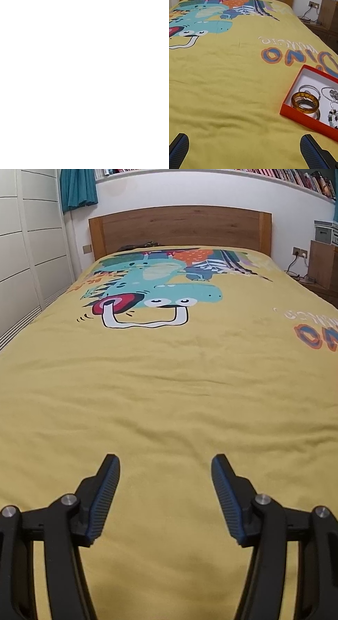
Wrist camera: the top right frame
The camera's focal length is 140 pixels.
Operator: What is the distance between the camera and the spot at (228,156)? [m]
Robot: 0.223m
Operator: In this picture, how far from the camera is the spot at (232,56)? [m]
Robot: 0.479m
Operator: Could you tell me how far apart the yellow dinosaur bedspread seen at (218,99) and the red box seen at (316,125) really are? [m]
Robot: 0.235m
